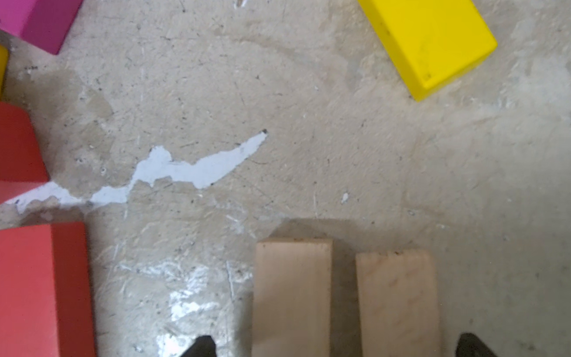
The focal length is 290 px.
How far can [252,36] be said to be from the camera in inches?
4.70

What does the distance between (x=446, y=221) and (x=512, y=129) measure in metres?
0.040

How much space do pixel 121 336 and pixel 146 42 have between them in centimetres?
10.6

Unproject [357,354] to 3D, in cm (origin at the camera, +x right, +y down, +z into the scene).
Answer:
(2.6, 5.9, 10.2)

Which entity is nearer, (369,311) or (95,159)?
(369,311)

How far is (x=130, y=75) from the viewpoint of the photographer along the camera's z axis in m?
0.128

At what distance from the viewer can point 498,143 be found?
9.7 centimetres

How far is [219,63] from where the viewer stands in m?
0.121

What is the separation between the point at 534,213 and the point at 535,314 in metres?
0.033

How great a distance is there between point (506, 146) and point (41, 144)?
17.8cm

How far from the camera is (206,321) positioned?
4.51 inches

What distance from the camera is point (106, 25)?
13.2cm

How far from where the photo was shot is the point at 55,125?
0.133 m

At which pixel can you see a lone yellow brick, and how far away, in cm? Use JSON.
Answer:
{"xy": [415, 11], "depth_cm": 9.4}

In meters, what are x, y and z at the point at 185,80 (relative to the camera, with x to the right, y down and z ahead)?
(-0.037, -0.035, 0.123)

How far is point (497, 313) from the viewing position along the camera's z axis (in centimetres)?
9.3
